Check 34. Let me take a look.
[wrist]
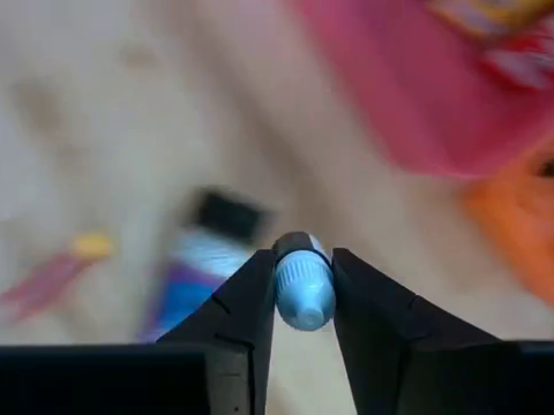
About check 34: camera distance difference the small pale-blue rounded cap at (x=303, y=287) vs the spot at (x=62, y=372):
0.055 m
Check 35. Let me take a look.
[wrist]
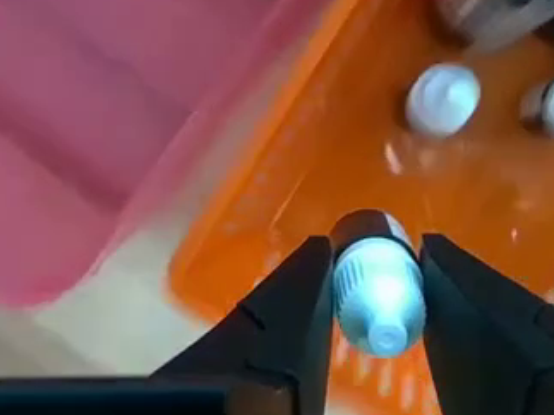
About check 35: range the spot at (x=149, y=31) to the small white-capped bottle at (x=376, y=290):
0.136 m
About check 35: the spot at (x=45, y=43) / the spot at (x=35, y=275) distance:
0.079 m
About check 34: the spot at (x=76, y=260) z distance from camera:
0.225 m
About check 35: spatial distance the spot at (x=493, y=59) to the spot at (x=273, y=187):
0.083 m
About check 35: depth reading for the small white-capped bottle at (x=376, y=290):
0.090 m
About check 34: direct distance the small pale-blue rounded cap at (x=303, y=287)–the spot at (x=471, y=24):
0.244 m
